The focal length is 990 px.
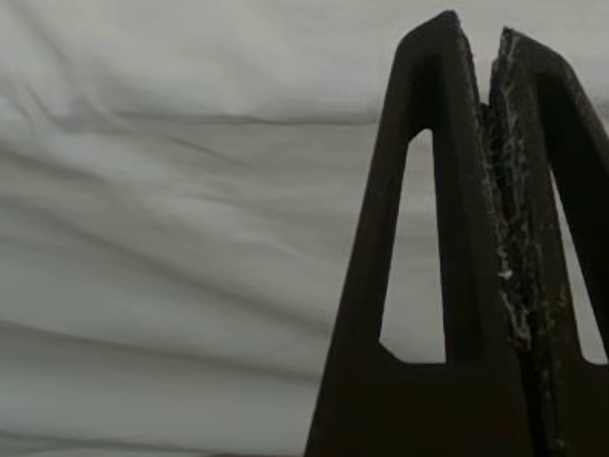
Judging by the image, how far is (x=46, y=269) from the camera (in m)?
0.434

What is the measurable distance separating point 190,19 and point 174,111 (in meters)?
0.035

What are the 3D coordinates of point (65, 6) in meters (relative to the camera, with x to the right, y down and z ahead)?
(-0.089, -0.084, 0.380)

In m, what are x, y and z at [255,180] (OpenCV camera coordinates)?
(-0.018, -0.019, 0.391)

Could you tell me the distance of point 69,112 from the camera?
381 millimetres

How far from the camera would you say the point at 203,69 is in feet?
1.221

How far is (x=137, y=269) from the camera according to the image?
428 millimetres

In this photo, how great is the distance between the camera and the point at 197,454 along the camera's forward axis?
0.516 metres

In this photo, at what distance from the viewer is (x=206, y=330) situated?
1.473ft

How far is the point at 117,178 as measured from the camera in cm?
39.4

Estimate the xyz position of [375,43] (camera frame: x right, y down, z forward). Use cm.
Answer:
(2.6, -6.9, 36.5)

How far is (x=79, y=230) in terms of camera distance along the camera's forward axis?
1.365ft

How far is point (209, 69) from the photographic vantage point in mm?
372
